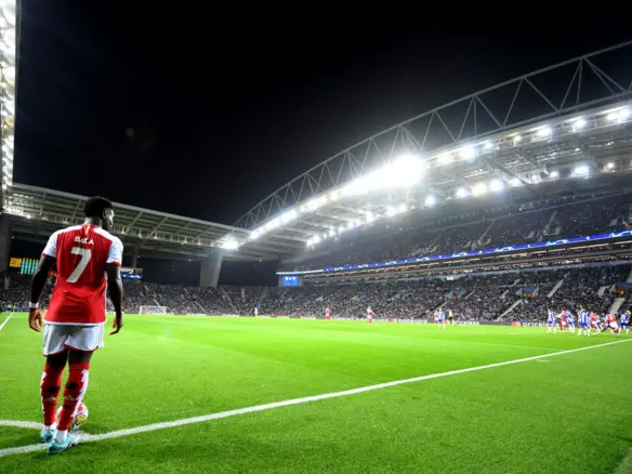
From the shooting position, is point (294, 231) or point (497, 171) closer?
point (497, 171)

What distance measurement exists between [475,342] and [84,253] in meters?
15.1

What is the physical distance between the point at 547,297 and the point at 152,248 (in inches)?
2219

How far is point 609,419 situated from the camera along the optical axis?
13.0ft

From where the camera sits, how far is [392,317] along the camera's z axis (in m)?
48.4

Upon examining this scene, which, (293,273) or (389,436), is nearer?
(389,436)

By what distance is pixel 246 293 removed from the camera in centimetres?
7142

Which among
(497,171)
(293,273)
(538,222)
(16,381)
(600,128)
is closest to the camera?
(16,381)

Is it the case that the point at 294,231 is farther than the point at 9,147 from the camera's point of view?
Yes

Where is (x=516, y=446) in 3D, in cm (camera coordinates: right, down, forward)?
(174, 181, 310)

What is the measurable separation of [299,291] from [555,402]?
67331mm

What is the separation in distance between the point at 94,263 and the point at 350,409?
122 inches

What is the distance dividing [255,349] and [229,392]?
5908mm

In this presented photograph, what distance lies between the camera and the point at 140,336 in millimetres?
14208

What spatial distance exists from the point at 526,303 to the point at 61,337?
44913 millimetres

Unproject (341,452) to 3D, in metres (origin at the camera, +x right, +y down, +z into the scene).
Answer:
(0.20, 1.72, 2.85)

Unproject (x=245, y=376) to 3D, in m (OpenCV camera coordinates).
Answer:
(-1.22, 2.40, 6.20)

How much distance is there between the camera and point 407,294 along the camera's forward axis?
5430cm

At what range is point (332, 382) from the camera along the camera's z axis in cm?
579

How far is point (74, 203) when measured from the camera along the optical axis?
3848 centimetres

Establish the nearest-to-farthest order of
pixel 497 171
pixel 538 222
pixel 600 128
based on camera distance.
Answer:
1. pixel 600 128
2. pixel 497 171
3. pixel 538 222

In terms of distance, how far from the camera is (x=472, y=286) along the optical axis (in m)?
48.8

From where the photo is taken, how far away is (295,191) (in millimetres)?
61792
